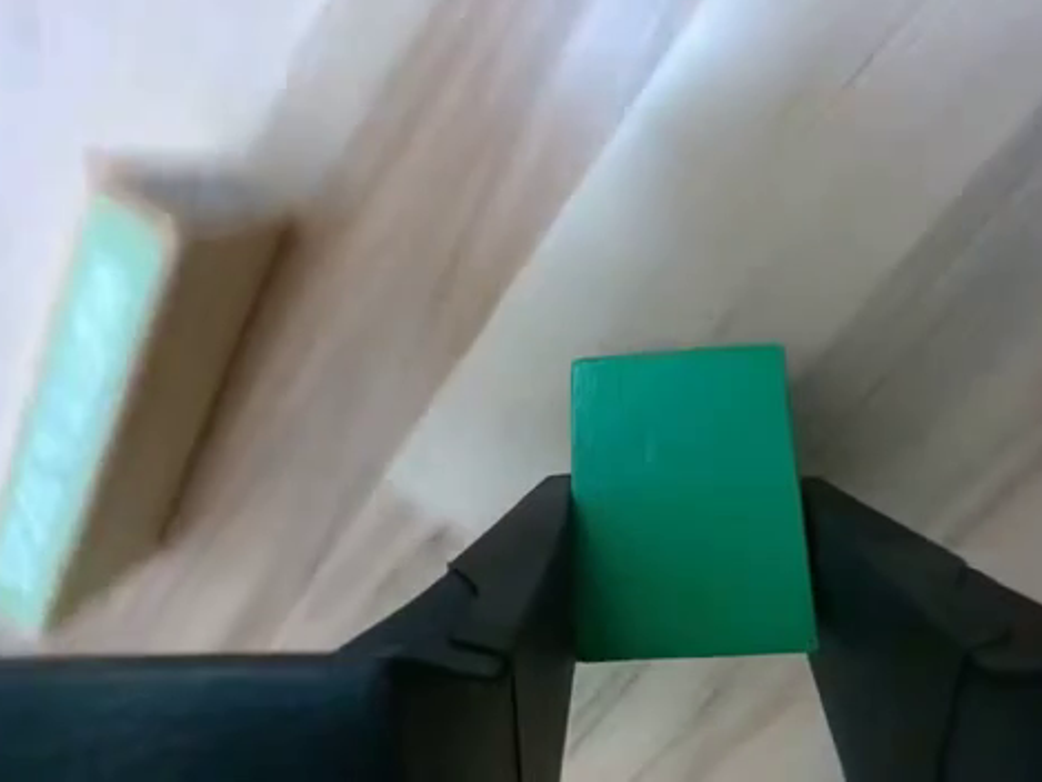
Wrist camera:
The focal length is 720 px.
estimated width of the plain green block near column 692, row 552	28 mm
